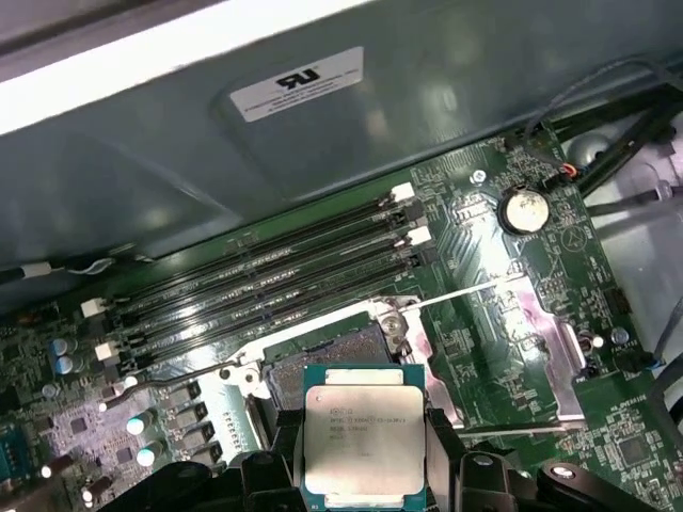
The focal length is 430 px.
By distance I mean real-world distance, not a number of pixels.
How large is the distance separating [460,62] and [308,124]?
0.045 metres

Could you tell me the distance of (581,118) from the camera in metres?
0.220

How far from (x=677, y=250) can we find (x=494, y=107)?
0.132 metres

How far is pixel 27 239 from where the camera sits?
132 mm

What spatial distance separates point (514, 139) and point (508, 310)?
3.28 inches

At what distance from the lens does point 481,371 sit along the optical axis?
0.199 metres

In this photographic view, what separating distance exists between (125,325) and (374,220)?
0.126 m

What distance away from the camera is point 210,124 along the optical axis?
0.097 metres

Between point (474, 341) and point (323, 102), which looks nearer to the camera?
point (323, 102)

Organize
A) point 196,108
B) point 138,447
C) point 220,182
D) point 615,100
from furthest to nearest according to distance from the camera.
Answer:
point 615,100 → point 138,447 → point 220,182 → point 196,108

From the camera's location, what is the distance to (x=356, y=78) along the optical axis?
10.1cm

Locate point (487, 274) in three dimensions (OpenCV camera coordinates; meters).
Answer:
(0.070, 0.007, 0.201)

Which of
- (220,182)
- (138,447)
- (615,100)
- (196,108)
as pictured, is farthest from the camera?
(615,100)

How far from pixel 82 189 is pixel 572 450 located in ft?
0.736

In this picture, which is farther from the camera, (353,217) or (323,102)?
(353,217)

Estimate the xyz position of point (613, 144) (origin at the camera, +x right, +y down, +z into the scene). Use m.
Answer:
(0.140, -0.059, 0.214)

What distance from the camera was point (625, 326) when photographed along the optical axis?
0.655 ft

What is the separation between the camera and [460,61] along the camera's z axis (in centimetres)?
11.4

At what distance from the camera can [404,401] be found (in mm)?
152

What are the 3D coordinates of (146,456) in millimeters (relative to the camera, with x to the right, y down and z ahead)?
(-87, 89, 190)

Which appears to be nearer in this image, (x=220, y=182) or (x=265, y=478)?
(x=265, y=478)

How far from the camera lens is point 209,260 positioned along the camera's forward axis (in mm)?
203

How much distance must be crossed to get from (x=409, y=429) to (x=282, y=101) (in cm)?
11.7
